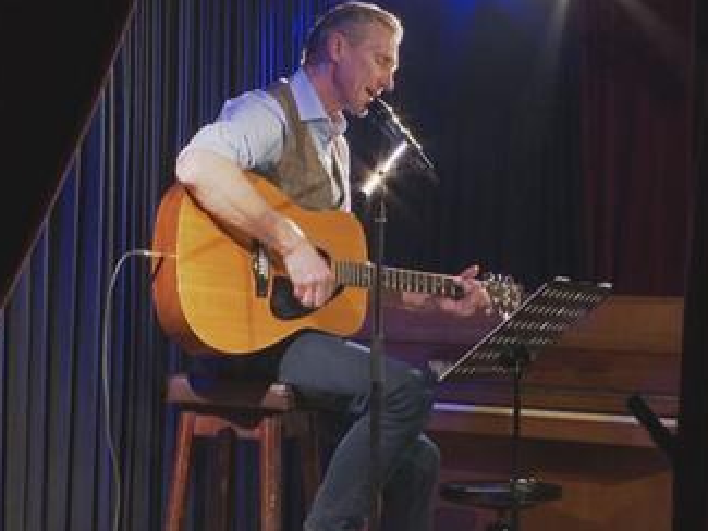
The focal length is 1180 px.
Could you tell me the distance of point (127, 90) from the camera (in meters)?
3.75

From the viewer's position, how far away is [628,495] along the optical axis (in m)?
3.90

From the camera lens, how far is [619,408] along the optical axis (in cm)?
383

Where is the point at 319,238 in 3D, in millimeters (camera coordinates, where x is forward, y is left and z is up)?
(2938, 86, 67)

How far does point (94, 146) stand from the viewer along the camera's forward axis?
11.8 ft

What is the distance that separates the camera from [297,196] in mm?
2979

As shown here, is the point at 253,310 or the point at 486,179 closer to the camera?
the point at 253,310

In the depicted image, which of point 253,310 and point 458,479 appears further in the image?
point 458,479

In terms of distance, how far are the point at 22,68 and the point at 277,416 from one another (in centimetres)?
165

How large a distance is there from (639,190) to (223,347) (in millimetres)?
3714

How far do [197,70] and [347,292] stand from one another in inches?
57.8

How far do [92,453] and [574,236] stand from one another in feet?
10.6

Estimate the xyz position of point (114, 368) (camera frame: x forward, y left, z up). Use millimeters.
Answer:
(3790, 767, -332)

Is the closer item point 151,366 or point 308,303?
point 308,303

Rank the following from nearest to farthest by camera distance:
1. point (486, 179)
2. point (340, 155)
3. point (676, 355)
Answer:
point (340, 155)
point (676, 355)
point (486, 179)

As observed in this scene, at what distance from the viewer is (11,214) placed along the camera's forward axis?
117 centimetres

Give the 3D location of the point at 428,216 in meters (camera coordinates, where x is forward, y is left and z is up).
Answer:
(5.95, -0.37, 0.25)

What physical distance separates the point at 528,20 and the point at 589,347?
2.67 metres

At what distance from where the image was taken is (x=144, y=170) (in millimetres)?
3868

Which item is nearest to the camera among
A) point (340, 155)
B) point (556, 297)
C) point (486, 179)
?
point (556, 297)

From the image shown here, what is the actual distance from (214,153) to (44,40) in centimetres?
152

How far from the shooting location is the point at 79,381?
11.8 feet

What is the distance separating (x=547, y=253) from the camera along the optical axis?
611cm
